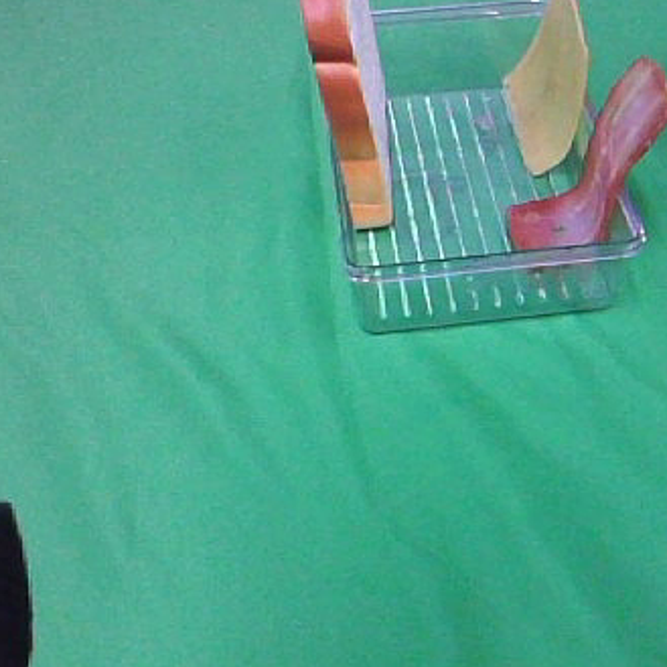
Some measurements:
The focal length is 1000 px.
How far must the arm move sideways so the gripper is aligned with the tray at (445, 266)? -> 1.3 cm to the right
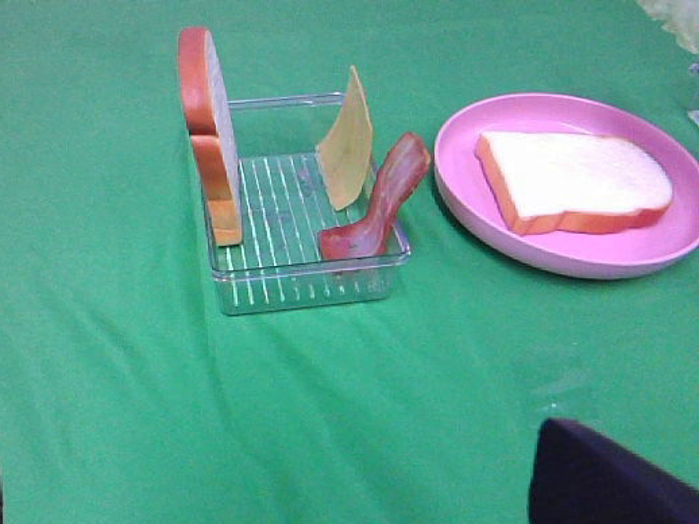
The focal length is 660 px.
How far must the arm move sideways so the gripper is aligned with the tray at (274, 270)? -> 1.1 cm to the right
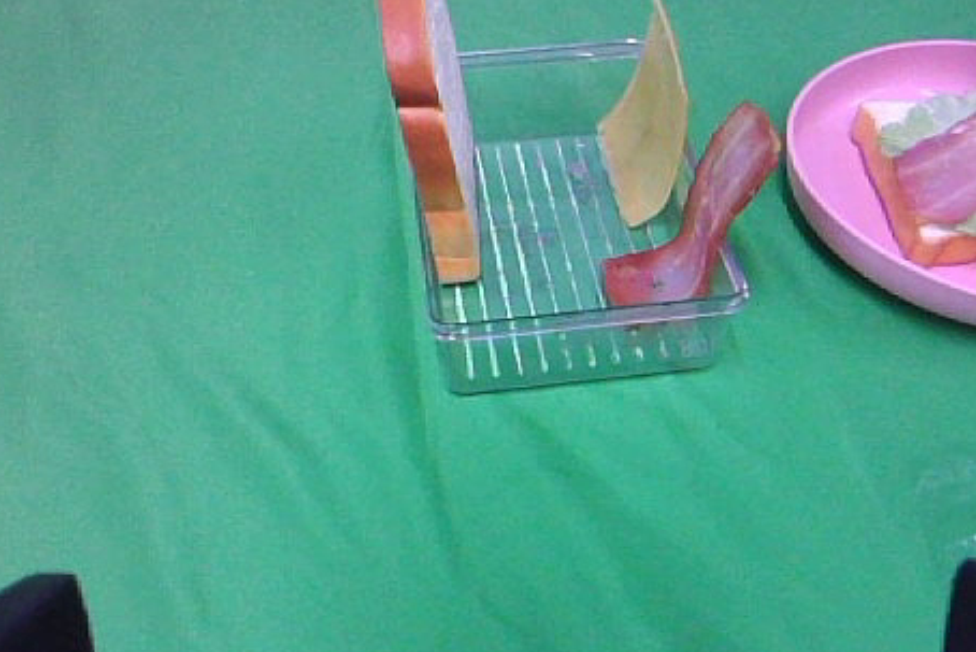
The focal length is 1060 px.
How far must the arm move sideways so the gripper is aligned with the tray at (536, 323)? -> 1.3 cm to the right
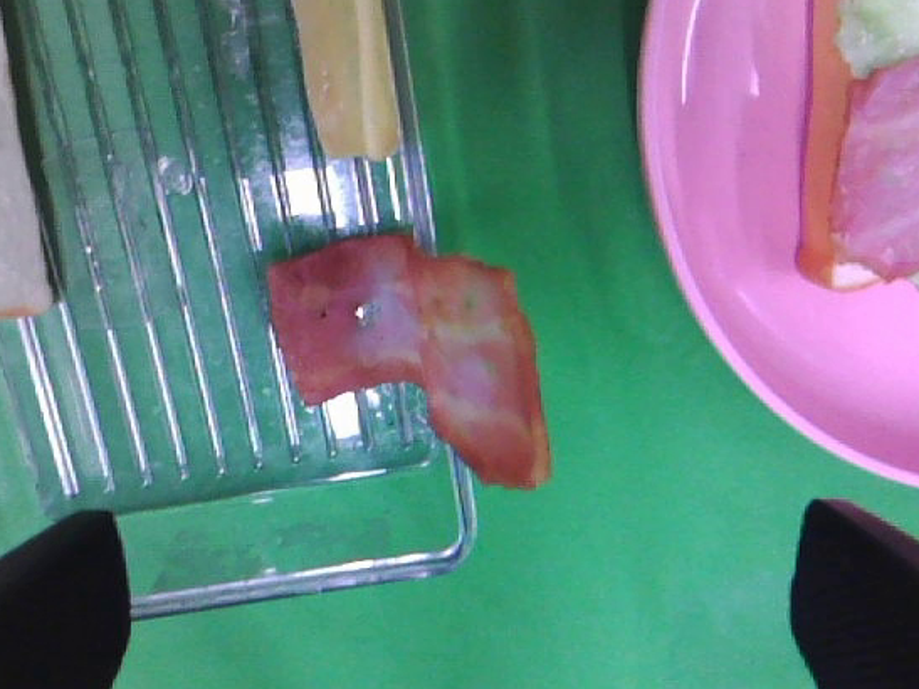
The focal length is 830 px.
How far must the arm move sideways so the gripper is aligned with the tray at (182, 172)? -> 7.3 cm to the left
